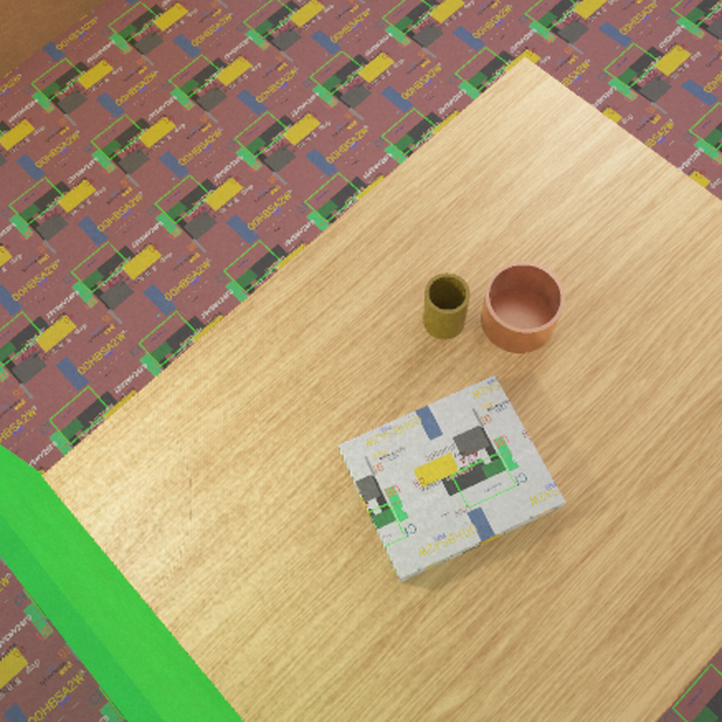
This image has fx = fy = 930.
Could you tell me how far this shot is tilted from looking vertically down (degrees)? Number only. 21
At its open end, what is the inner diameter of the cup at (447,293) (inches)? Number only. 2
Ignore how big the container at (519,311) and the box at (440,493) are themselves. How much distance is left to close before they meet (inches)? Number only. 2
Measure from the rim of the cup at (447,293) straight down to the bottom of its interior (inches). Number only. 3
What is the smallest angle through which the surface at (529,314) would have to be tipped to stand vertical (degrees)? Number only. 90
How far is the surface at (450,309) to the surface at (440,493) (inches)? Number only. 10
